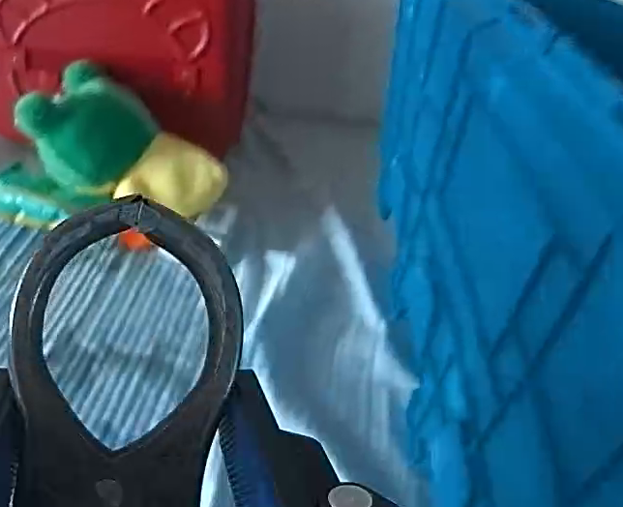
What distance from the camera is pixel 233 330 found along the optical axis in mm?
118

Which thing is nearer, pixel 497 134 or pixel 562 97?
pixel 562 97

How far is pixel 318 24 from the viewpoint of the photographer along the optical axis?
2.386 feet

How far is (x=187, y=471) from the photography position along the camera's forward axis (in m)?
0.109

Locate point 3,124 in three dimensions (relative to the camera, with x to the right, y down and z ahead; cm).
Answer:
(-33.5, -14.5, 58.5)

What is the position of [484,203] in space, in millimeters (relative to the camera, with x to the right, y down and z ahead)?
(86, -23, 283)

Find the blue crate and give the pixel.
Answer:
[571,305]

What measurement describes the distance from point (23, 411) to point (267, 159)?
1.960ft

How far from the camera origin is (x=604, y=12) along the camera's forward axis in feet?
1.567

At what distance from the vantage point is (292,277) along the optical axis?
532 millimetres

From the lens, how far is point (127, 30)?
52.4 centimetres

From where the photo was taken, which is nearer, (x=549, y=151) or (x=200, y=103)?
(x=549, y=151)

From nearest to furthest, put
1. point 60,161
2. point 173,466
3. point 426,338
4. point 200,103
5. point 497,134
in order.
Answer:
point 173,466, point 497,134, point 426,338, point 60,161, point 200,103

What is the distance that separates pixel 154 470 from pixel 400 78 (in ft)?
1.372

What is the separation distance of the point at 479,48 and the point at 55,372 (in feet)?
1.188

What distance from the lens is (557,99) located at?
0.228 meters

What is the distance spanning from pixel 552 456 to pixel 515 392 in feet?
0.131

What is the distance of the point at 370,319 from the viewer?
1.692ft
